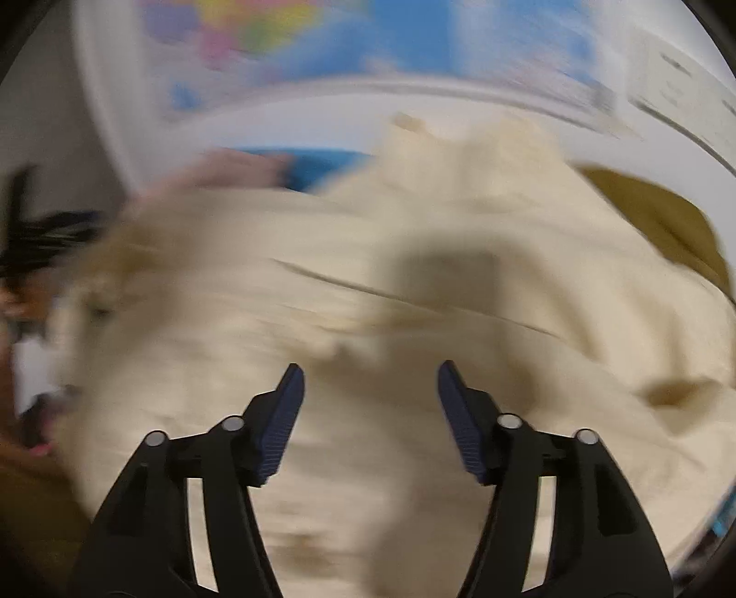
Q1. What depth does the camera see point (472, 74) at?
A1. 21.3 cm

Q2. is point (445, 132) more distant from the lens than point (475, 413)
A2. Yep

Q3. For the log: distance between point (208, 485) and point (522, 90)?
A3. 35.7 cm

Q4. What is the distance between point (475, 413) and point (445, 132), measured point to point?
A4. 31.9 cm

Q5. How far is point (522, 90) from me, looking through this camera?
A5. 19.7 cm

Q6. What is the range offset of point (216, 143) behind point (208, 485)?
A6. 48.3 cm

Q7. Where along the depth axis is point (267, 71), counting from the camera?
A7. 32.7 cm

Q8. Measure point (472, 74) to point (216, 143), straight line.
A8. 58.9 cm

